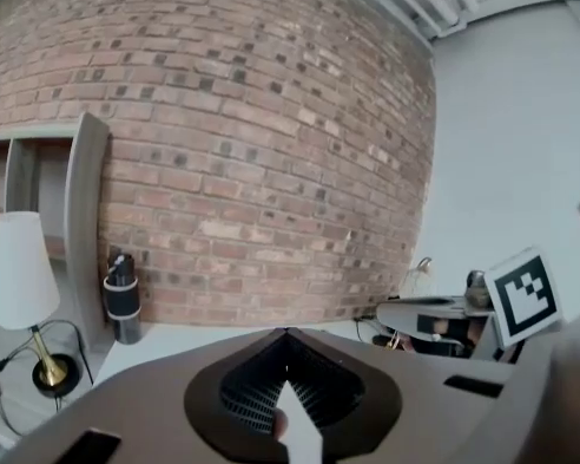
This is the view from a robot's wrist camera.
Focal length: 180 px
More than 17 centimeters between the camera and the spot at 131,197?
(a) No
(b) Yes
b
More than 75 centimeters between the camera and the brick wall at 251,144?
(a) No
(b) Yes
a
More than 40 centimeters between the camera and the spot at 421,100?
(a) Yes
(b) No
a
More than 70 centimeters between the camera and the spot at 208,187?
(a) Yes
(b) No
b
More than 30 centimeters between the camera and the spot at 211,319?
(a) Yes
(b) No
a
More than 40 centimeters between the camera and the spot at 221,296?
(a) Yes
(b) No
a
